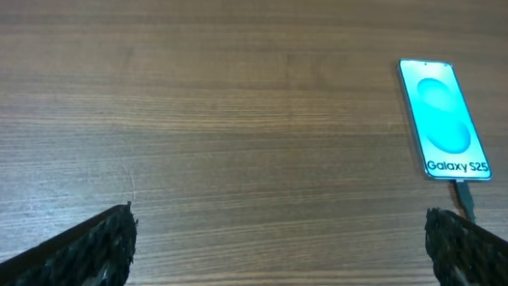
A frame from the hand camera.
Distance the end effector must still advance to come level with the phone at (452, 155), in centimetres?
About 19.2 centimetres, forward only.
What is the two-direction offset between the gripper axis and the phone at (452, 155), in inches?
Shift 6.6 inches to the right and 4.1 inches down.
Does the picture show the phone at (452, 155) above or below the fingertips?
In the picture, the phone at (452, 155) is above the fingertips.
